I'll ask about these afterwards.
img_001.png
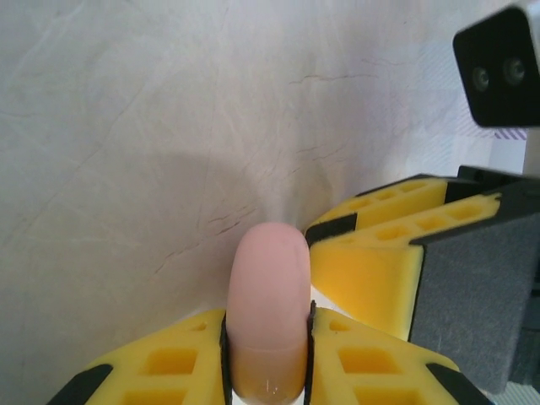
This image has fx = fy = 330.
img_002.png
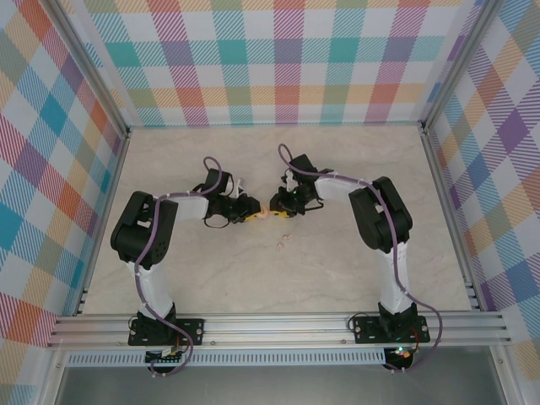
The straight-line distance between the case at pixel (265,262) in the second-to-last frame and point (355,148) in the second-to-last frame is 10.5 cm.
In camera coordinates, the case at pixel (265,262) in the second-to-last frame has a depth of 7.6 cm.
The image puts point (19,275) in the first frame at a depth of 6.4 cm.
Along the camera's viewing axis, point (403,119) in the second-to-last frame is 20.6 cm out.
